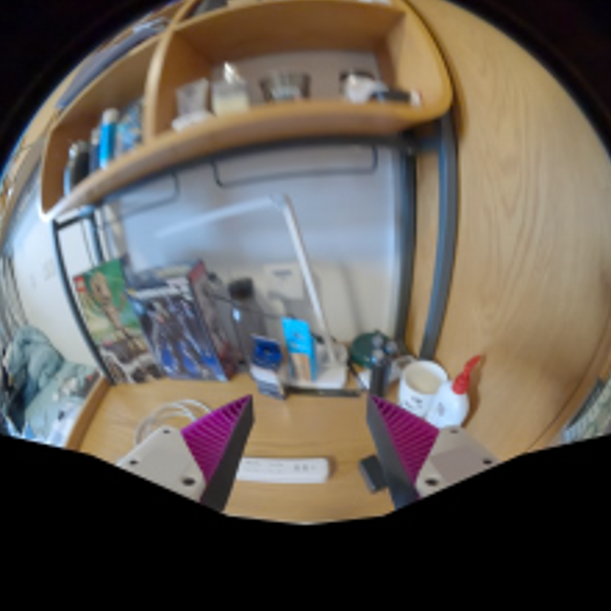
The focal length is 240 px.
1. Measured from the camera, is point 129,293 farther than point 290,462? Return a boolean.
true
2. Quick one: depth of point 398,129?
0.294 meters.
3. depth check: point 140,181 vs point 495,193, which is farther
Point 140,181 is the more distant one.
4. Is point 506,240 more distant from the camera than 0.4 meters? Return a boolean.
false
